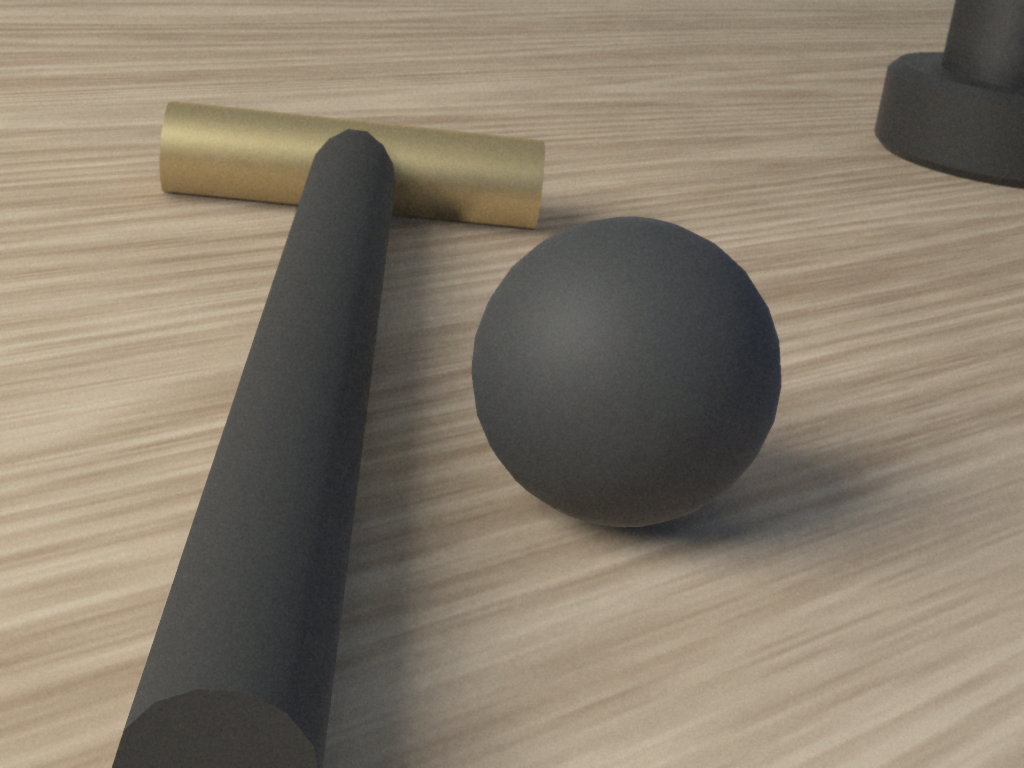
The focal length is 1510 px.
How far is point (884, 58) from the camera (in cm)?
84.1
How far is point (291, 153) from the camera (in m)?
0.433
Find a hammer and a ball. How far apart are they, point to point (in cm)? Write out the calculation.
Hammer: at (295, 420), depth ≈ 24.9 cm
Ball: at (626, 371), depth ≈ 25.0 cm
Gap across the image ≈ 5.5 cm
Depth gap = 25.0 - 24.9 = 0.1 cm
Total distance = √(gap across the image² + depth gap²) = √(5.5² + 0.1²) = 5.5 cm
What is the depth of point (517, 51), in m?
0.729
